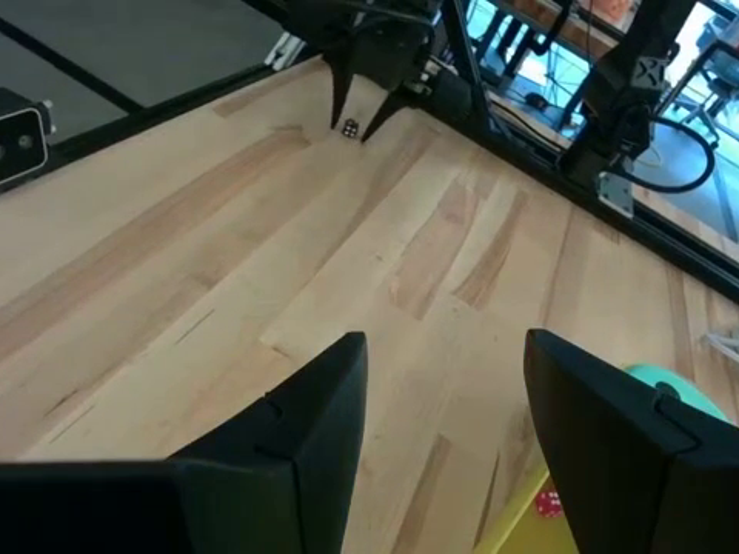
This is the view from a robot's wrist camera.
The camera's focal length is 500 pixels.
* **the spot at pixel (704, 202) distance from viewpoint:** 3.010 m
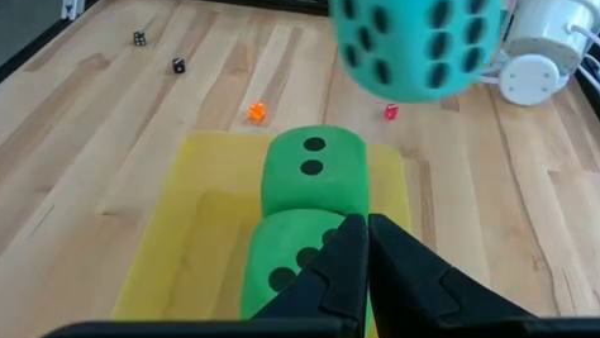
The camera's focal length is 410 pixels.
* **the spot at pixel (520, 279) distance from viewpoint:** 0.339 m
